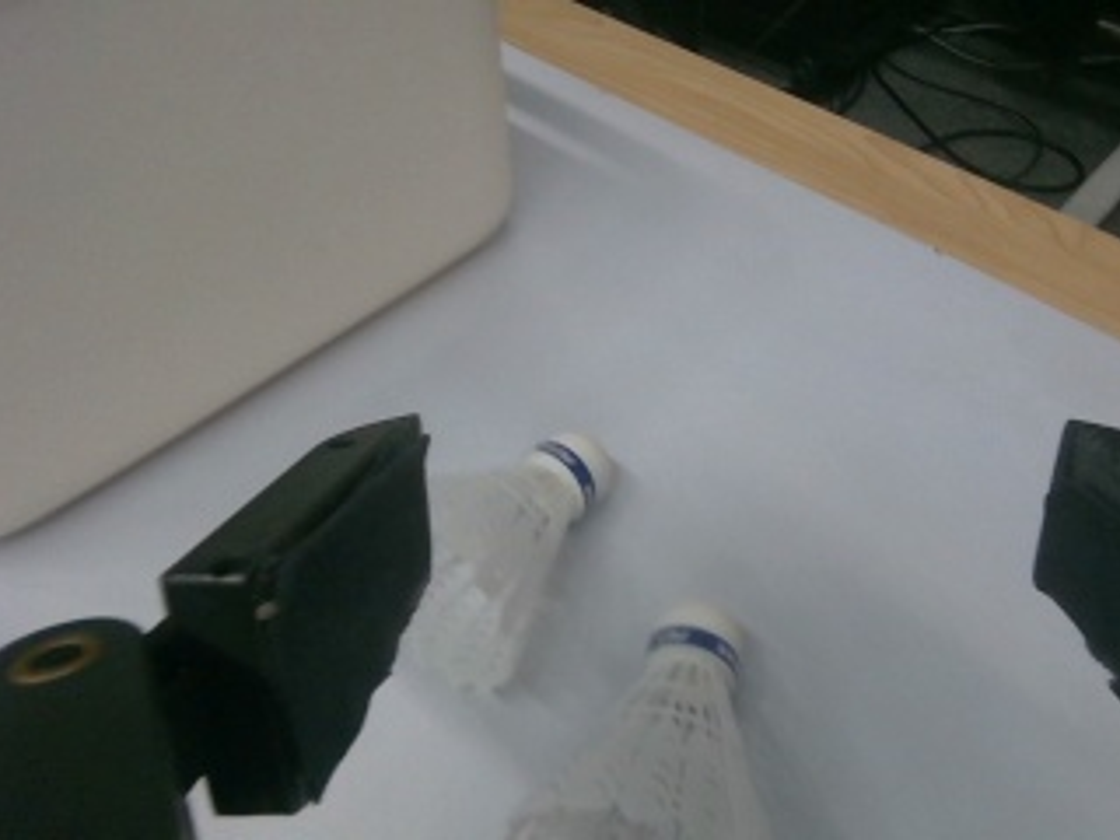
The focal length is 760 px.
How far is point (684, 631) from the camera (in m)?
0.20
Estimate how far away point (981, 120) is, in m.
1.56
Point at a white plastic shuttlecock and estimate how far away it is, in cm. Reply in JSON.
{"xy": [505, 512], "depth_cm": 21.3}
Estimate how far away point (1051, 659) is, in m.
0.23
